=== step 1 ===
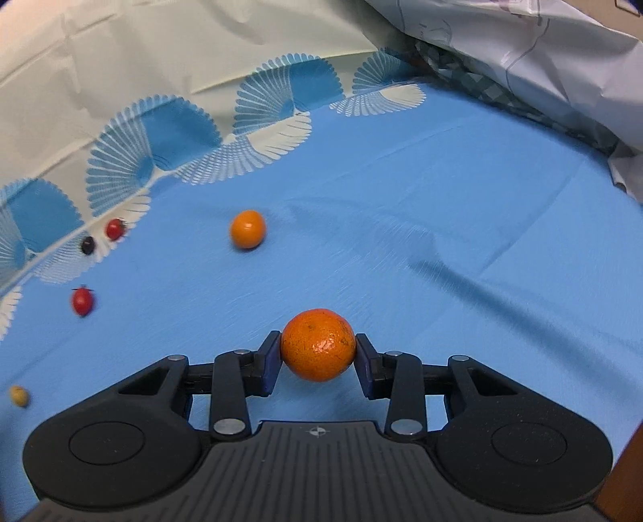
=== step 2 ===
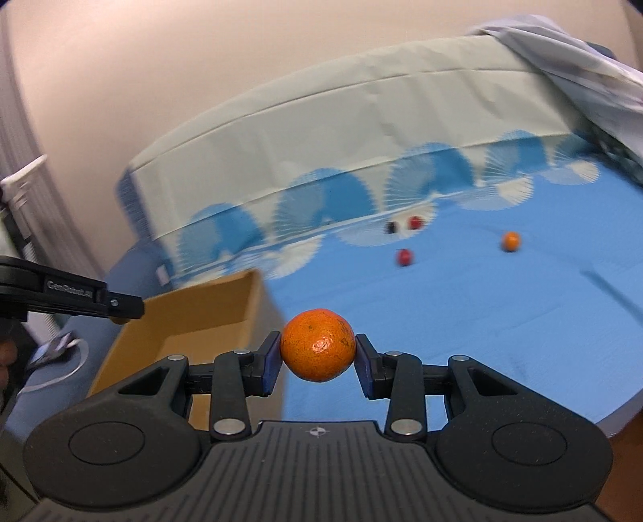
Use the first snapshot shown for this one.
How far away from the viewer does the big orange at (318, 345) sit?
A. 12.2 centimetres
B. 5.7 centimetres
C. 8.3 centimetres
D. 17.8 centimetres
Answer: A
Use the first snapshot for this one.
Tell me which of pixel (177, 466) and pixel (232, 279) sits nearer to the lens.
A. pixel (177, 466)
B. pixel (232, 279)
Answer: A
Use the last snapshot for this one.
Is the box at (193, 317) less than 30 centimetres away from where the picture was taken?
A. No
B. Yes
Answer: A
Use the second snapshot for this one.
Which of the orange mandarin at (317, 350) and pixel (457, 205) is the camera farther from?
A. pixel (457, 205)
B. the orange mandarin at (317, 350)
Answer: A
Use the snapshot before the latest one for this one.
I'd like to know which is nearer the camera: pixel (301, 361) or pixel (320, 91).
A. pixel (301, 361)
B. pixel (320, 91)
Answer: A
